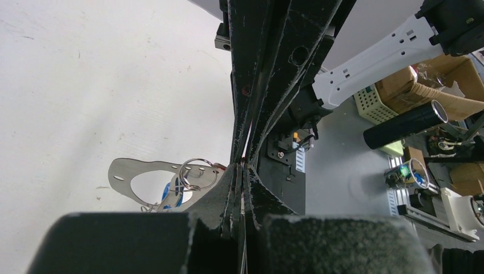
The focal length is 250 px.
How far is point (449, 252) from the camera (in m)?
0.904
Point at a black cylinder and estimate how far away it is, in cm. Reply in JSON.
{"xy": [406, 122], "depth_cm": 70.3}
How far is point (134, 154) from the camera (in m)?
0.399
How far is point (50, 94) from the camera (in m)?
0.369
